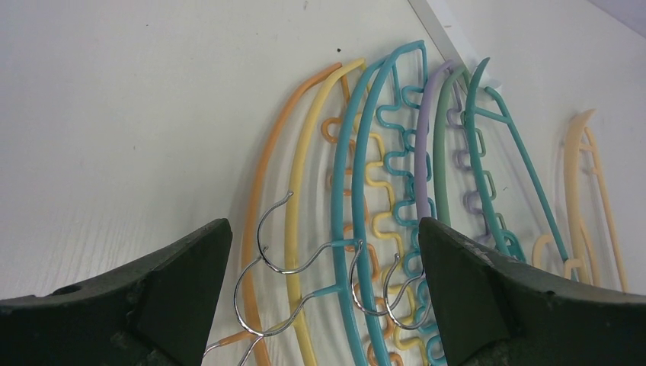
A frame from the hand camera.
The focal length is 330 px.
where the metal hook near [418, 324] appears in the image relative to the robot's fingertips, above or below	below
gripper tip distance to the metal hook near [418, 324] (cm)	18.7
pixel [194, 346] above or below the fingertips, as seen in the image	below
